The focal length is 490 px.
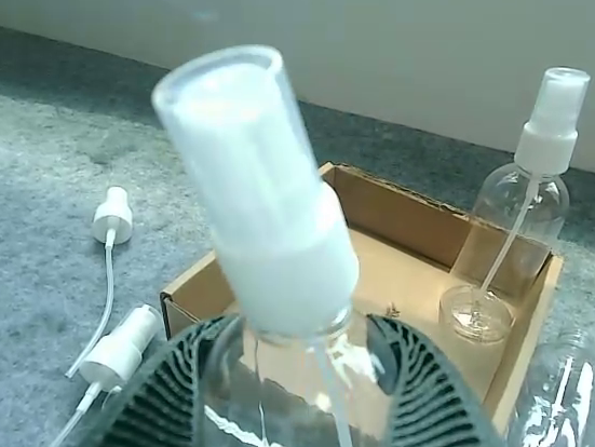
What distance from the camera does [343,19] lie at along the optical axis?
429 mm

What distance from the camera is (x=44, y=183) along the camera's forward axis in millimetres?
359

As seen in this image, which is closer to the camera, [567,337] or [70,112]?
[567,337]

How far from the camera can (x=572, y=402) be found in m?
0.238

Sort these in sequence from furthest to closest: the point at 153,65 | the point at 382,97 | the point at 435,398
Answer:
the point at 153,65 → the point at 382,97 → the point at 435,398

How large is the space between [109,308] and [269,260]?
0.627ft

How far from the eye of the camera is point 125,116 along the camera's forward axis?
44.1 centimetres

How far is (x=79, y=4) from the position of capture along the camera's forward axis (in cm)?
53.0

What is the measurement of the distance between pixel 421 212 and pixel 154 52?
363 mm

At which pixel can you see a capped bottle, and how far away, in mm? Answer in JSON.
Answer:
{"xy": [248, 402], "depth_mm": 99}

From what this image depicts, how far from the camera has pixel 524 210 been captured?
21.8 centimetres

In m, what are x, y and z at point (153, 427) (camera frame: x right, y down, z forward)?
(-0.025, 0.035, 0.085)

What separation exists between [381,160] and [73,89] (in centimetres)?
29.9

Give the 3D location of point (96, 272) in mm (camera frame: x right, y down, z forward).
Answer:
(-117, 29, 292)

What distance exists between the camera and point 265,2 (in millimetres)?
448

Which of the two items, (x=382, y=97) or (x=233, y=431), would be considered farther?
(x=382, y=97)

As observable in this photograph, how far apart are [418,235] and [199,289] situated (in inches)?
5.72

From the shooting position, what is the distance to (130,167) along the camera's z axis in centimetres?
38.0
